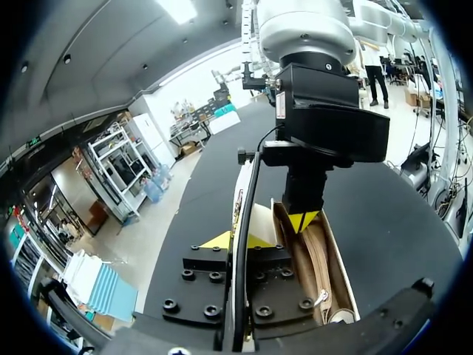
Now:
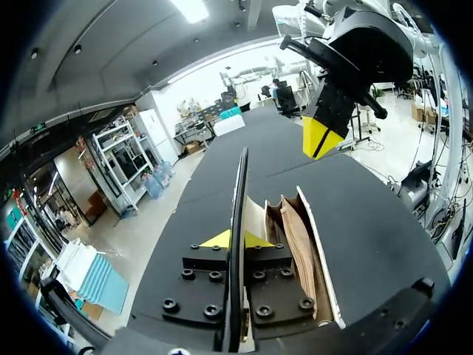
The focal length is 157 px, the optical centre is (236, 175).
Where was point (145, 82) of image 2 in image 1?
[136, 87]
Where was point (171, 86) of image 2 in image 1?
[162, 89]
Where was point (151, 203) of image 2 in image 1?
[152, 208]
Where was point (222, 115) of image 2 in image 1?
[217, 113]
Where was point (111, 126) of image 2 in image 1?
[106, 133]
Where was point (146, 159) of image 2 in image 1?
[143, 164]
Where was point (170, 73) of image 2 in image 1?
[161, 76]
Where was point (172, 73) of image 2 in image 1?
[163, 76]
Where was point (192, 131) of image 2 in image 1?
[187, 132]
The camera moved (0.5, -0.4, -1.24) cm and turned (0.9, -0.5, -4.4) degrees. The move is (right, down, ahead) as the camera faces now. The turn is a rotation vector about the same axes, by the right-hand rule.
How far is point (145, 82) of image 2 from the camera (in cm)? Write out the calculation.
Same point in image 1: (136, 87)
Lens distortion: too large to triangulate
Depth ≈ 450.8 cm
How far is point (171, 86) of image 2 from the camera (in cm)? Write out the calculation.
Same point in image 1: (162, 89)
Lens distortion: too large to triangulate
Depth ≈ 510.1 cm
